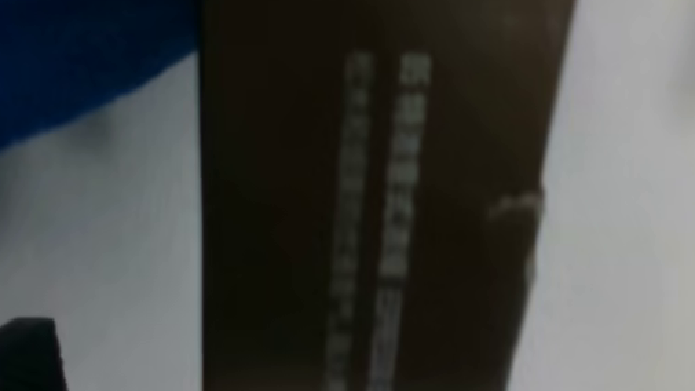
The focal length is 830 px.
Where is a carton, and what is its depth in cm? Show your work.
Location: (372, 238)
Endpoints: (201, 153), (543, 161)
Apparent span = sqrt((543 - 201)^2 + (161 - 153)^2) = 342 px
Actual span ≈ 3.1 cm
Depth = focal length * actual span / apparent span = 830 * 3.1 / 342 = 7.5 cm
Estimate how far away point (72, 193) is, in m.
0.146
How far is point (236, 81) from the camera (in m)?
0.070
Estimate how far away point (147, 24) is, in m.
0.098
